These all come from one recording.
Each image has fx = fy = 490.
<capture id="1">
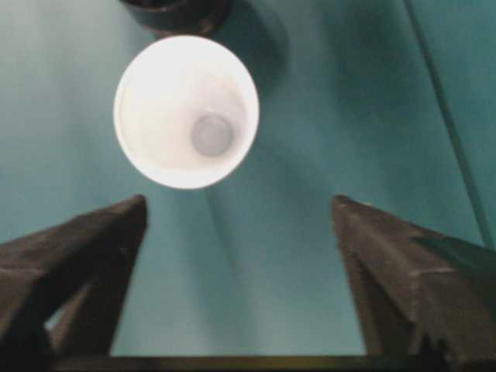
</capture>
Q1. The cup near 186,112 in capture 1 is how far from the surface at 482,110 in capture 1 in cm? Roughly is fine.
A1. About 20 cm.

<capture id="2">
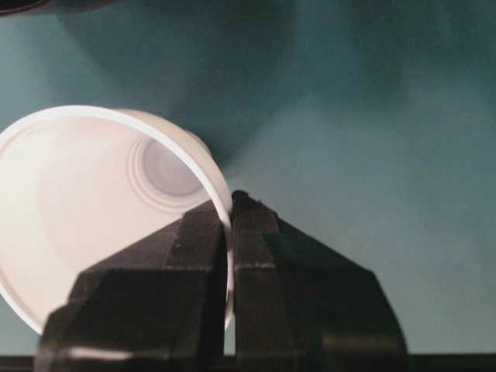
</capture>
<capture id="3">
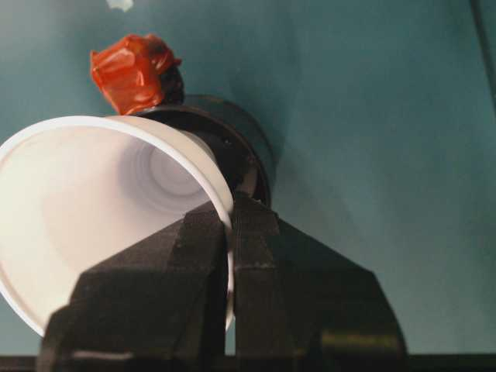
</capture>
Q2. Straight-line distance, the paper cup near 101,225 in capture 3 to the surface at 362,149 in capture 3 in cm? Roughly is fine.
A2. ~14 cm

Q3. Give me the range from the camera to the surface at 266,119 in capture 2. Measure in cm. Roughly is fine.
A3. The surface at 266,119 in capture 2 sits about 20 cm away.

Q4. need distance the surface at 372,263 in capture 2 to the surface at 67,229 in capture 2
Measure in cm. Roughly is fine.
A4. Just about 13 cm.

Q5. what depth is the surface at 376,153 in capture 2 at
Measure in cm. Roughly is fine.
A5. Its depth is about 20 cm.

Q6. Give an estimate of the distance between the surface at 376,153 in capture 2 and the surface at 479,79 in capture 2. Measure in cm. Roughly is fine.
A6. It's about 5 cm.

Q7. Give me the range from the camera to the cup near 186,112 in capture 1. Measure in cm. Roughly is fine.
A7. It's about 32 cm away.

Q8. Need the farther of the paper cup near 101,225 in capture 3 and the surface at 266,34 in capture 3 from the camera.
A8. The surface at 266,34 in capture 3 lies farther out.

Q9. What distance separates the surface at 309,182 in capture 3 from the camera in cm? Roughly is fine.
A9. The surface at 309,182 in capture 3 sits about 25 cm away.

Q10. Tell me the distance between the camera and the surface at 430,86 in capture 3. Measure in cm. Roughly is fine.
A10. Close to 23 cm.

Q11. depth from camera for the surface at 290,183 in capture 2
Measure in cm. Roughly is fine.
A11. It's roughly 20 cm from the lens.

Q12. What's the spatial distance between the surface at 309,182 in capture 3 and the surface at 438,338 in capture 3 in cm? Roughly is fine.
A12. About 12 cm.

